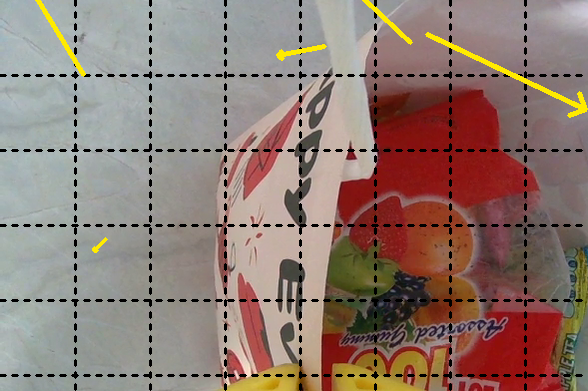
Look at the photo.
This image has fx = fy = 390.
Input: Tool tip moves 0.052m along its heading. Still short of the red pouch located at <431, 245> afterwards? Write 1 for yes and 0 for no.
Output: 1
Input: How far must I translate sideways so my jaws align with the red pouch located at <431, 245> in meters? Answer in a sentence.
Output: The left/right gap between the gripper fingers and the red pouch located at <431, 245> measures 0.049m to the right.
